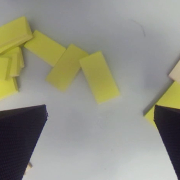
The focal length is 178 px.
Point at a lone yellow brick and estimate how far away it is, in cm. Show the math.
Pixel: (98, 77)
Opposite edges: (89, 54), (109, 99)
Apparent size = √((109 − 89)² + (99 − 54)²) = 49 px
Actual size ≈ 4.2 cm
Distance = focal length × actual size ÷ apparent size = 178 × 4.2 ÷ 49 = 15.3 cm
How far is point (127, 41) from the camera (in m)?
0.16
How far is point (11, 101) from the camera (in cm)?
15.6
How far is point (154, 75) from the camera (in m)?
0.15
